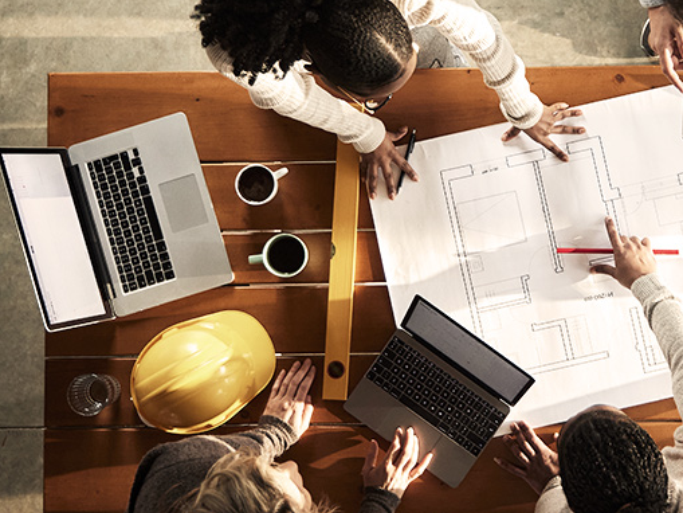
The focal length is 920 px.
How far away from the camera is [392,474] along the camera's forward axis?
1686 mm

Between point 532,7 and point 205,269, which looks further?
point 532,7

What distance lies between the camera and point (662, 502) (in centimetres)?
133

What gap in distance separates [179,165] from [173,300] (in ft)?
0.83

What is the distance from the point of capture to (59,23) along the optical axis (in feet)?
9.24

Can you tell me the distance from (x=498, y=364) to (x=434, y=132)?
1.50 feet

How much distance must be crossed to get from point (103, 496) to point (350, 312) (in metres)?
0.57

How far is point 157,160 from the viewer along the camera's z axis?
1851 mm

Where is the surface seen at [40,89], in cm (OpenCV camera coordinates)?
(-80, -47, 283)

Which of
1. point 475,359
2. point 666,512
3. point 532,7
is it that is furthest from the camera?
point 532,7

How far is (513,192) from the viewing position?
67.3 inches

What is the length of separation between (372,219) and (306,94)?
27 cm

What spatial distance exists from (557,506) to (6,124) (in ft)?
6.51

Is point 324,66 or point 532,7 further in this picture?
point 532,7

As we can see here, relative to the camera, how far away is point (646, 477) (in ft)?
4.37

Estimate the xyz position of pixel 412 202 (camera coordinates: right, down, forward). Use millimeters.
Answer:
(141, -103, 1755)

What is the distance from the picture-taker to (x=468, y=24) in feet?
5.25

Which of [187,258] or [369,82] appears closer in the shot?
[369,82]

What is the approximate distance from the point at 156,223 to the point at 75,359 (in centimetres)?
30

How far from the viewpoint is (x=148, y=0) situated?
2757mm

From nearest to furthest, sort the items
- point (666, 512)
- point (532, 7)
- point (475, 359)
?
1. point (666, 512)
2. point (475, 359)
3. point (532, 7)

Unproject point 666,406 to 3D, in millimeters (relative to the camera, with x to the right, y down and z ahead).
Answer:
(601, 280, 1628)

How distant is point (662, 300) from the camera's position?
152cm
